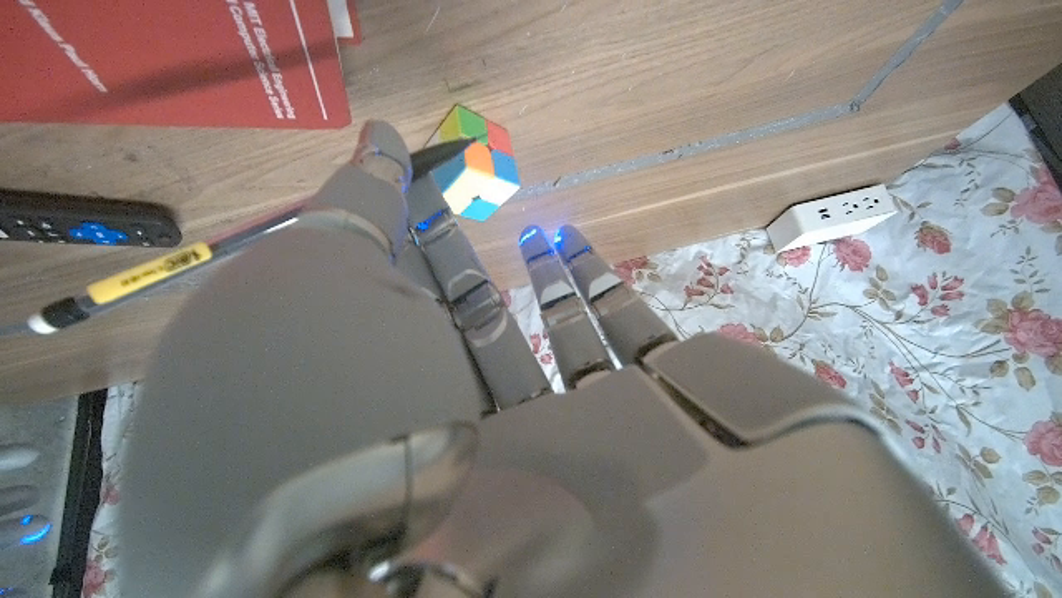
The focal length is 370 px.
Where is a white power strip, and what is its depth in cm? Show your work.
Position in the image: (838, 220)
Edge pixels: (826, 197), (835, 237)
Size in pixels = √((835 − 826)² + (237 − 197)²) = 41 px
Actual size ≈ 5.9 cm
Depth = focal length × actual size ÷ size in pixels = 370 × 5.9 ÷ 41 = 53.2 cm
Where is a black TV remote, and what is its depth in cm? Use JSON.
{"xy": [83, 220], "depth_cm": 26.0}
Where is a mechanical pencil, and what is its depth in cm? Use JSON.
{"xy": [143, 278], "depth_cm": 11.7}
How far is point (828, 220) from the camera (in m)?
0.531
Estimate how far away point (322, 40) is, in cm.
16.4
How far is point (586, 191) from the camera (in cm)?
39.4
